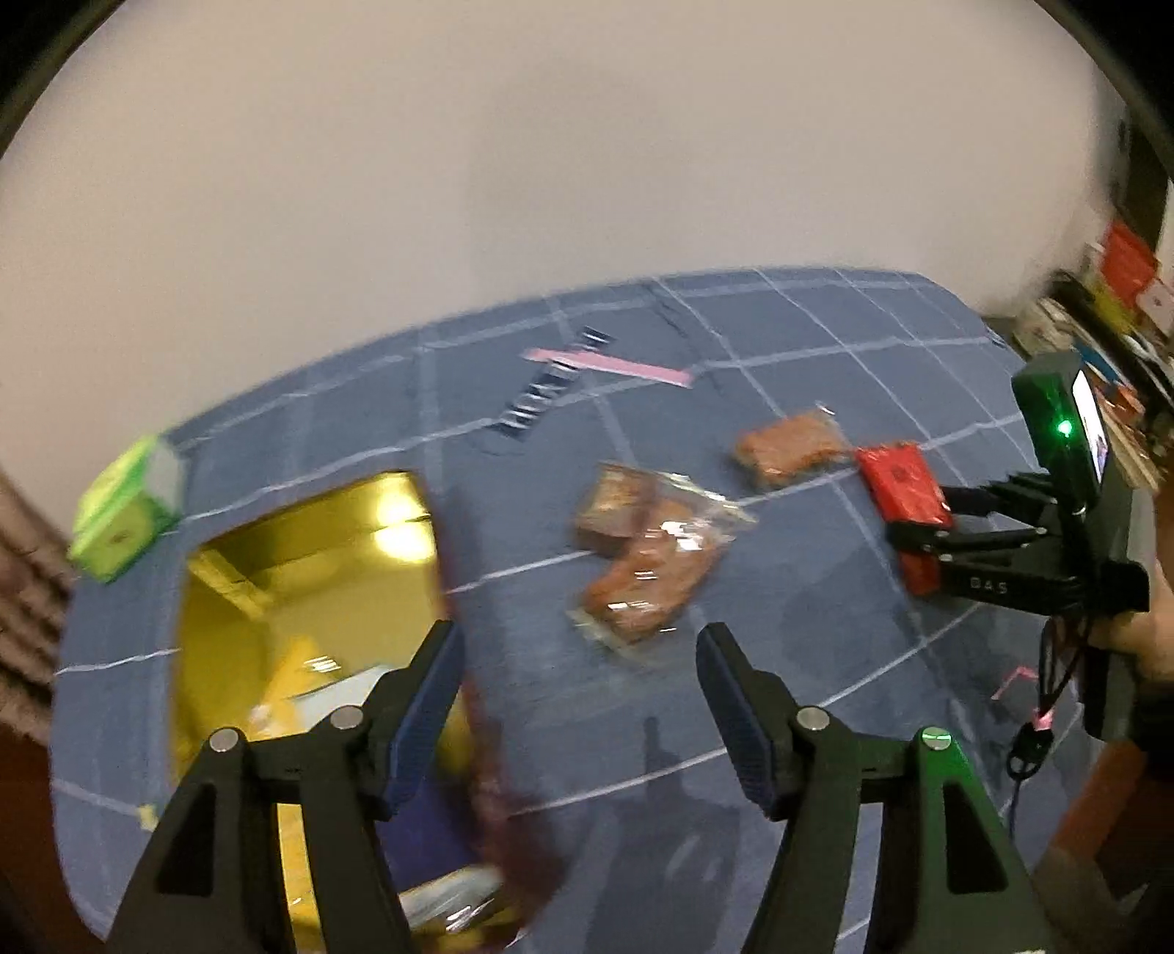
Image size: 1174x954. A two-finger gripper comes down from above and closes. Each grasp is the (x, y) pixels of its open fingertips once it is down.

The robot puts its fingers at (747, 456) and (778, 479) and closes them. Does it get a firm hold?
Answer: No

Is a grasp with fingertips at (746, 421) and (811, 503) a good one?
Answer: Yes

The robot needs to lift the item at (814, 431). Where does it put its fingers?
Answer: [[748, 415], [828, 500]]

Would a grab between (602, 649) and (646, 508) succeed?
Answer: No

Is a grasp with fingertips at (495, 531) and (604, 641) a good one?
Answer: No

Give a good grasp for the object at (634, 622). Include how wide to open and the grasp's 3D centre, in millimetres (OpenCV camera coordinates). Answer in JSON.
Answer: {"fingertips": [[571, 522], [721, 582]], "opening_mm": 89, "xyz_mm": [35, 24, 239]}

